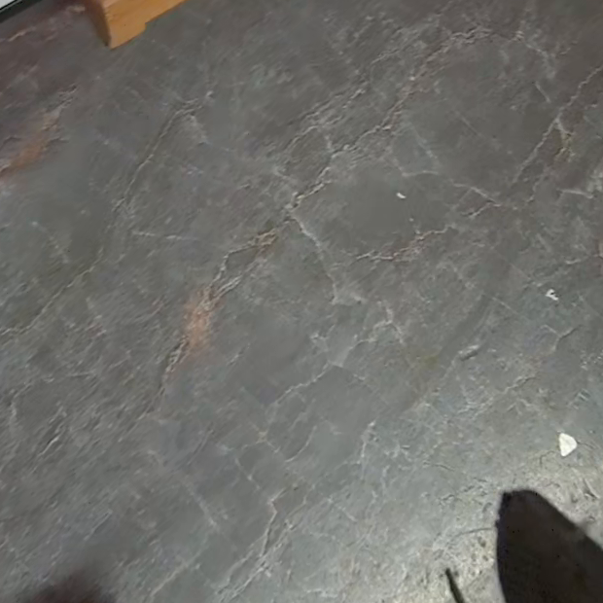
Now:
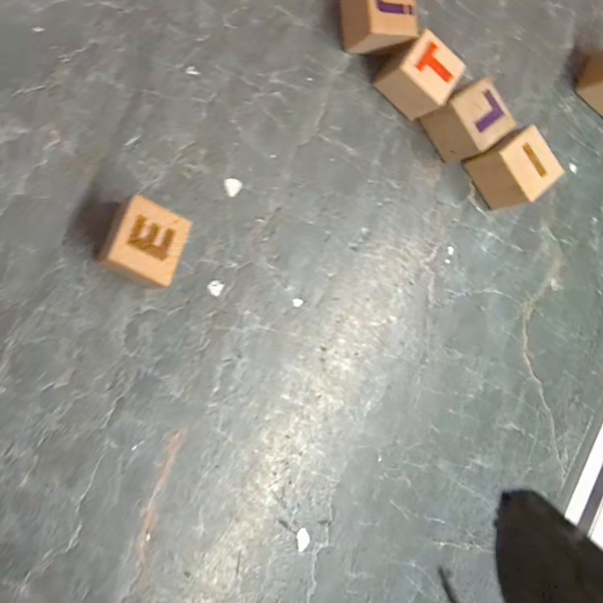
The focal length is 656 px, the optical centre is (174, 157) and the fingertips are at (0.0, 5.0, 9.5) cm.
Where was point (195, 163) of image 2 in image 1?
[530, 401]
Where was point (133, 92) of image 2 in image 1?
[482, 297]
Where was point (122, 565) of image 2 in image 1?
out of view
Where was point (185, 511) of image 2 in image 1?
out of view
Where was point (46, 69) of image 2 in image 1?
[398, 241]
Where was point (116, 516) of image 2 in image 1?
out of view
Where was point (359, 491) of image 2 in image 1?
out of view
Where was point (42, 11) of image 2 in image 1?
[409, 177]
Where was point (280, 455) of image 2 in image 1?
out of view
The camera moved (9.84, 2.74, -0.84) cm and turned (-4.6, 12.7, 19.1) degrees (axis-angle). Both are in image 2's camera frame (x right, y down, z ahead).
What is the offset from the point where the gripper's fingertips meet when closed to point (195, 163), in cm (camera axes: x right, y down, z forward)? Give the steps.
Match in image 1: (530, 401)
Lens distortion: small
Corrected for the turn = (530, 401) rotated by (4.6, -12.7, -19.1) degrees = (400, 232)
Parallax in x = 400 - 195 = 205 px
Pixels from centre = 400 - 174 = 226 px
Depth = (focal length * move right - pixels from centre * move ahead) / parallax = (656 * 9.84 - 226 * (-0.84)) / 205 = (6455.04 - (-189.84)) / 205 = 6644.88 / 205 = 32.4 cm
Right of the camera = (x - centre x) * depth / focal length = (195 - 174) * 32.4 / 656 = 1.0 cm
Down from the camera = (y - centre y) * depth / focal length = (163 - 157) * 32.4 / 656 = 0.3 cm
Offset = (right, down, depth) - fingertips = (1.0, 0.3, 32.4) - (0.0, 5.0, 9.5) = (1.0, -4.7, 22.9) cm
If I closed now, would that point be between the fingertips? no
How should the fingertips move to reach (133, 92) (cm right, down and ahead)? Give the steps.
Match in image 1: (482, 297)
Lens distortion: small
Corrected for the turn = (482, 297) rotated by (4.6, -12.7, -19.1) degrees = (337, 159)
Parallax in x = 337 - 133 = 204 px
Pixels from centre = 337 - 174 = 163 px
Depth = (focal length * move right - pixels from centre * move ahead) / parallax = (656 * 9.84 - 163 * (-0.84)) / 204 = (6455.04 - (-136.92)) / 204 = 6591.96 / 204 = 32.3 cm
Right of the camera ≈ -2.0 cm
Down from the camera ≈ -3.0 cm
Offset = (right, down, depth) - fingertips = (-2.0, -3.0, 32.3) - (0.0, 5.0, 9.5) = (-2.0, -8.0, 22.8) cm
If I closed now, would that point be between the fingertips? no
